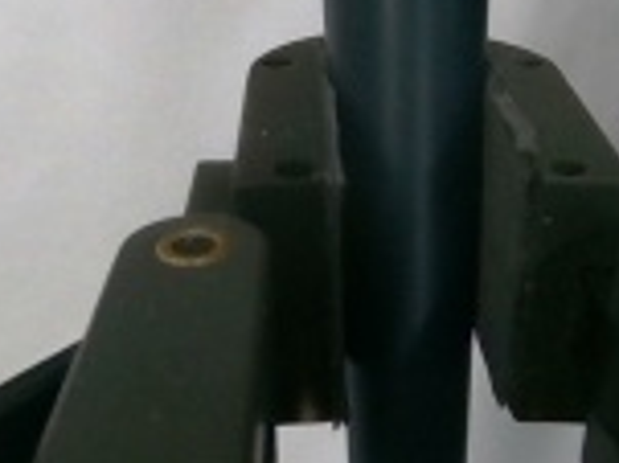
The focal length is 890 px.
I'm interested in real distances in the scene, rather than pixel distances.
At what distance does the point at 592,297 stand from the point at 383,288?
2.3cm

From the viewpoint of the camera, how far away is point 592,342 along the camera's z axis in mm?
87

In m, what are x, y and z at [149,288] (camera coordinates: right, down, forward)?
(-0.013, 0.005, 0.074)

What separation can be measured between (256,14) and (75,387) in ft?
0.580

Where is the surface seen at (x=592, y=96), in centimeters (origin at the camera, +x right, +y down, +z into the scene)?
(6.7, -3.2, 20.8)

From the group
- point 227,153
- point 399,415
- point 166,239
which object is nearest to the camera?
point 166,239

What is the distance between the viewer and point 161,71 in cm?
22.1

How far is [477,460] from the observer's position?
0.171 metres

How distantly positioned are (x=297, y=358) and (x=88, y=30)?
0.538ft

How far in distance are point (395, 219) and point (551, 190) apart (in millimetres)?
20

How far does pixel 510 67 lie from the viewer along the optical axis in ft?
0.342

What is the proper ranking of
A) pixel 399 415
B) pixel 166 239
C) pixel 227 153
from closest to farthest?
1. pixel 166 239
2. pixel 399 415
3. pixel 227 153

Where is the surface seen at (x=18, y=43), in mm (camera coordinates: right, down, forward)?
(-74, -48, 228)

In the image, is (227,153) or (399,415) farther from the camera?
(227,153)

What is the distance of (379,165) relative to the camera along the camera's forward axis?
3.72 inches

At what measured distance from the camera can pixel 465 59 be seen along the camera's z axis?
9.2cm

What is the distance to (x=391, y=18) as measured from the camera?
8.7 centimetres

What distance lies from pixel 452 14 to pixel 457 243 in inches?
0.98

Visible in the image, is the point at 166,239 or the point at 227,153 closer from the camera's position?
the point at 166,239

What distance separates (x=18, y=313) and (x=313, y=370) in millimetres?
121

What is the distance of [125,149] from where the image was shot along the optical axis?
0.691 ft

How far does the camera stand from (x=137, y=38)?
8.91 inches
